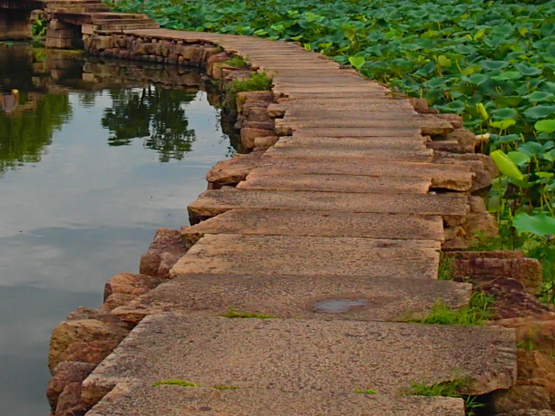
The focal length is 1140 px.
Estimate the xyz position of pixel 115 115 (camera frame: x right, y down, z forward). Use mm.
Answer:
(-1659, -955, 11699)

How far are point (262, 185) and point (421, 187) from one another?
718mm

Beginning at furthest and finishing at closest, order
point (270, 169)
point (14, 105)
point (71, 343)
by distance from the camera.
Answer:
1. point (14, 105)
2. point (270, 169)
3. point (71, 343)

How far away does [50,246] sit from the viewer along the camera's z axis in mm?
6176

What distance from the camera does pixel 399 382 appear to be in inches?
105

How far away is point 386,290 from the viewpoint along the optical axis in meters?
3.43

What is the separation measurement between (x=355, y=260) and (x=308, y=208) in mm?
877

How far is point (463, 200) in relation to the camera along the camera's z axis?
4.77 metres

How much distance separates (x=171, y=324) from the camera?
3132 millimetres

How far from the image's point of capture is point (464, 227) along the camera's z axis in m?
4.59

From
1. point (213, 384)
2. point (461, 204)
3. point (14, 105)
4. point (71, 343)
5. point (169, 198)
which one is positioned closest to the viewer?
point (213, 384)

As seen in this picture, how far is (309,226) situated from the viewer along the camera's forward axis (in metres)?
4.37

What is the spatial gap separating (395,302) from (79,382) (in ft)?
3.05

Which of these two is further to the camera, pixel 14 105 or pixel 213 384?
pixel 14 105

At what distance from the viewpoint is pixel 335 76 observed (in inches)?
421

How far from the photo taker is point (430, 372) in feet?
8.88

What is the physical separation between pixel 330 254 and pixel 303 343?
99cm

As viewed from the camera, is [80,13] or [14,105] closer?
[14,105]

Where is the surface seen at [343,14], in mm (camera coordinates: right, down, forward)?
(1128, -3326, 19326)

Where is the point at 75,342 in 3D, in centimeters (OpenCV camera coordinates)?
(-57, 37, 327)

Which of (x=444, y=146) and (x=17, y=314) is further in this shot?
(x=444, y=146)

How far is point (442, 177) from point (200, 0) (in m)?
23.2

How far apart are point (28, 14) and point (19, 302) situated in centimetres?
1929
